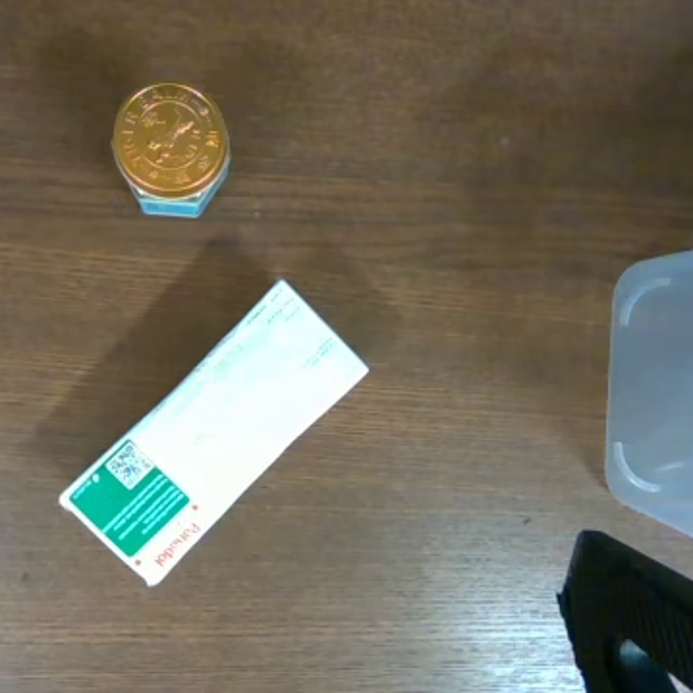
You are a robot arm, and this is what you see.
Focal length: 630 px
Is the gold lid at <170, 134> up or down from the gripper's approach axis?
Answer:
up
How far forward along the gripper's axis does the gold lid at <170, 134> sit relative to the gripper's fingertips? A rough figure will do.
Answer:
approximately 0.16 m
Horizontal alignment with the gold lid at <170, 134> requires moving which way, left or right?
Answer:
left
